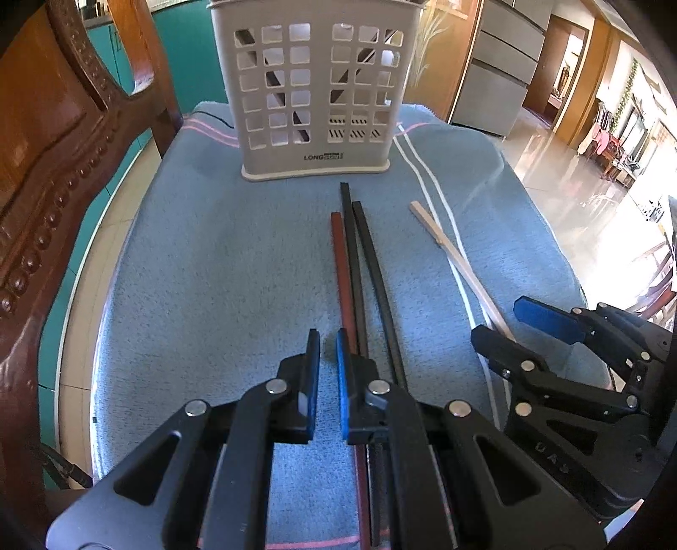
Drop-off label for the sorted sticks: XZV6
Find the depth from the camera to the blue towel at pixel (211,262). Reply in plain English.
Roughly 158 millimeters.
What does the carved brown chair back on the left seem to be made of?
It seems to be made of polished wood.
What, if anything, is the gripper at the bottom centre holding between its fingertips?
It does not appear to be holding anything.
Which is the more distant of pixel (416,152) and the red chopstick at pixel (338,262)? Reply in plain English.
The more distant is pixel (416,152).
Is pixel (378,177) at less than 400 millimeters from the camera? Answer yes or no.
Yes.
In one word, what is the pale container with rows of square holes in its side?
Basket
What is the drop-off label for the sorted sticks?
XZV6
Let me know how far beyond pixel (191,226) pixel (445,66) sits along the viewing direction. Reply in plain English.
About 471 millimeters further away.
